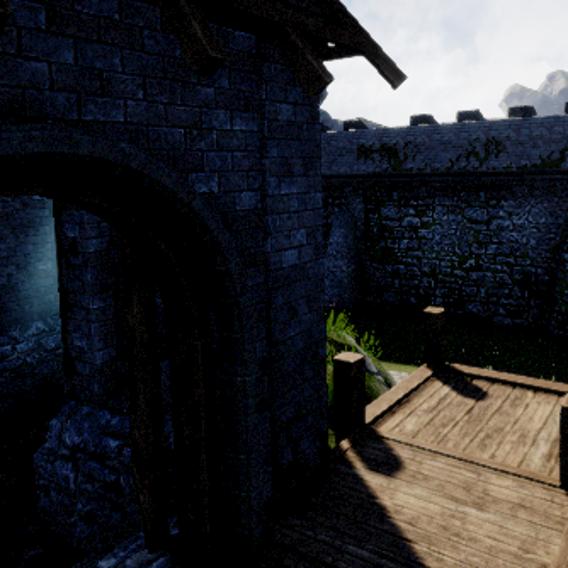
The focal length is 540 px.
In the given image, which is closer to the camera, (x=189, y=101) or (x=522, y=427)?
(x=189, y=101)

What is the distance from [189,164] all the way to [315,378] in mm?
2890

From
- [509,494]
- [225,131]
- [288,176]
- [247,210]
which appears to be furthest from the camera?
[509,494]

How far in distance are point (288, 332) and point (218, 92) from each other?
2.50 metres

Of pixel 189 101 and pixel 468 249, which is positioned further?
pixel 468 249

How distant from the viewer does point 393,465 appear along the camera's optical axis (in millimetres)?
6889

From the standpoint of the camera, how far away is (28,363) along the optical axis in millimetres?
12076

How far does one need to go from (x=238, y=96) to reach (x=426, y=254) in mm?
25911

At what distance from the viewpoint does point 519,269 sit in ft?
86.6

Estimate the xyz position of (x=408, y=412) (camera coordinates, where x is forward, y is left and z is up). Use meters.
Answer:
(8.59, -1.96, -1.94)

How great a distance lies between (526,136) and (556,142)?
142cm

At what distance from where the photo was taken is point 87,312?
297 inches

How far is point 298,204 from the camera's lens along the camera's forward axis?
568cm

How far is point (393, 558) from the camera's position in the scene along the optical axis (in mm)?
5328

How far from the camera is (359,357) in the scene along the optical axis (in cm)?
775

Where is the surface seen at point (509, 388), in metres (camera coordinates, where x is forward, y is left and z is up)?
(9.17, -3.82, -1.73)

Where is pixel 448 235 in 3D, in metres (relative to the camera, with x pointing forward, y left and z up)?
(28.42, -8.83, 2.67)

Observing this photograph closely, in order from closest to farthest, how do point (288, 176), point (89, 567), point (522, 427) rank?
1. point (288, 176)
2. point (89, 567)
3. point (522, 427)

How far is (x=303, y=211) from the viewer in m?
5.76

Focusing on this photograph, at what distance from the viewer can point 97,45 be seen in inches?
149

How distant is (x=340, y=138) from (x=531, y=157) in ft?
35.7

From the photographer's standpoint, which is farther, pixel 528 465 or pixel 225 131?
pixel 528 465

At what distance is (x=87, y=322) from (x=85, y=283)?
0.53m
